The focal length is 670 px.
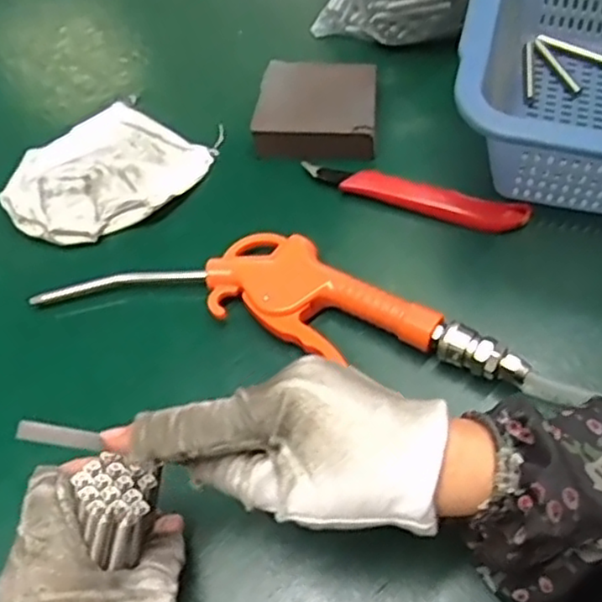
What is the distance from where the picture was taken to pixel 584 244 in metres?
0.41

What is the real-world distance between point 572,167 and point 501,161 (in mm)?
44

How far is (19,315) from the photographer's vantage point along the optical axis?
43.7 cm

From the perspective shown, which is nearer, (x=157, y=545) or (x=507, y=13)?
(x=157, y=545)

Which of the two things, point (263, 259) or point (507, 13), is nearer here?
point (263, 259)

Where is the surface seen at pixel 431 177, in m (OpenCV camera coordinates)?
(0.120, -0.112, 0.606)

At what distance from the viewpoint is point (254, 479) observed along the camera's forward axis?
10.63 inches

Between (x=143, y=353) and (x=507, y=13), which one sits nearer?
(x=143, y=353)

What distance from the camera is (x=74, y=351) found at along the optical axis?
42.3 cm

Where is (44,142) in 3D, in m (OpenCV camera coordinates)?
(-0.168, -0.106, 0.503)

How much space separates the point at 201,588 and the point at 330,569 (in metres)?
0.06

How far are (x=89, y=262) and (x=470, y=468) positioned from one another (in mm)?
291

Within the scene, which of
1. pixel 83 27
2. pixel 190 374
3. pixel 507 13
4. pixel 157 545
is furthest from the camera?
pixel 83 27

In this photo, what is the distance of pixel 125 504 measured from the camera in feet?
0.97

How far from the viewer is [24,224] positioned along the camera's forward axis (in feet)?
1.51

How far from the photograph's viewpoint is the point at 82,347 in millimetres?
424

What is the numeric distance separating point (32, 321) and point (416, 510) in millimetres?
274

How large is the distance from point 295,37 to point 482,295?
0.27m

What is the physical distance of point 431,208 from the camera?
17.26 inches

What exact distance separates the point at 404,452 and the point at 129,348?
8.51 inches

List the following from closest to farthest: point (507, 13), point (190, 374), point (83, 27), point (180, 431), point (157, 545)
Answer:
point (180, 431), point (157, 545), point (190, 374), point (507, 13), point (83, 27)

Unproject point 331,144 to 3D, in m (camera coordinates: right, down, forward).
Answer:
(0.023, -0.106, 0.469)

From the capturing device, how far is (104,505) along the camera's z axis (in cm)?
29.4
